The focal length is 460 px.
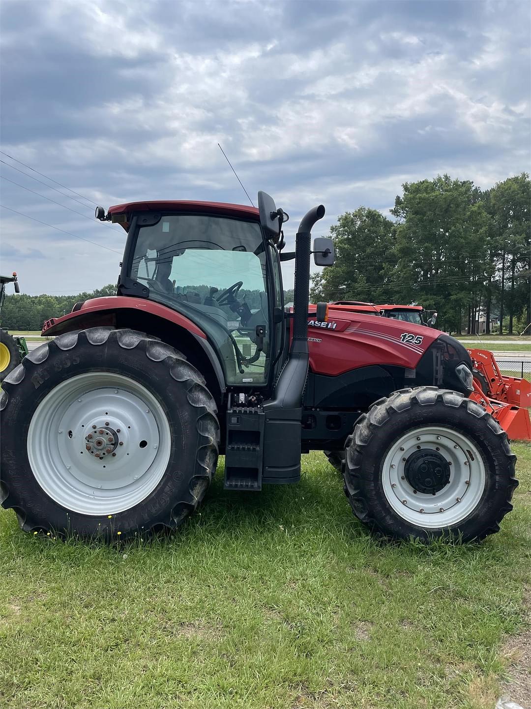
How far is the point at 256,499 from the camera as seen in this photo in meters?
3.77

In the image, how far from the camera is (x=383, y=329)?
3.74m

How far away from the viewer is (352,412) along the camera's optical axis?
3.74m

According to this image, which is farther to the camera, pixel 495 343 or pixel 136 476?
pixel 495 343

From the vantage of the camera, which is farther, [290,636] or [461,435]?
[461,435]

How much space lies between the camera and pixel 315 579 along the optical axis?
8.88 feet

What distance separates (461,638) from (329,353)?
6.80ft

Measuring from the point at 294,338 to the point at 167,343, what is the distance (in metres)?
0.94

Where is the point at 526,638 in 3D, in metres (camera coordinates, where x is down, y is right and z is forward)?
(1.44, 1.33, 2.32)

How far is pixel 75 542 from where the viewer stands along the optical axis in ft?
9.62

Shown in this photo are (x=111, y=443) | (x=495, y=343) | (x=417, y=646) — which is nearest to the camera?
(x=417, y=646)

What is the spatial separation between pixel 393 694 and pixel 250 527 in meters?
1.52

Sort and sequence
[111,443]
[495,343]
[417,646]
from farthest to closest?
1. [495,343]
2. [111,443]
3. [417,646]

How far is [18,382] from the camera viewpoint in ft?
9.73

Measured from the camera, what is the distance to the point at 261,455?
312 cm

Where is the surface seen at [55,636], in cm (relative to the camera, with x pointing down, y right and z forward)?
(137, -102, 222)

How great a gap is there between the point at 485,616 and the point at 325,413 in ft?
5.68

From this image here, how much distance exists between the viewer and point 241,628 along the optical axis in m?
2.27

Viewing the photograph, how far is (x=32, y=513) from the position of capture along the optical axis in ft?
9.71

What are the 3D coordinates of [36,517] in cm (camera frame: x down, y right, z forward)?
(106, -149, 296)

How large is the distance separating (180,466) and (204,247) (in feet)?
5.20

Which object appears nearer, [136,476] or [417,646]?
[417,646]

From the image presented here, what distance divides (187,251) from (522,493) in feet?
12.5
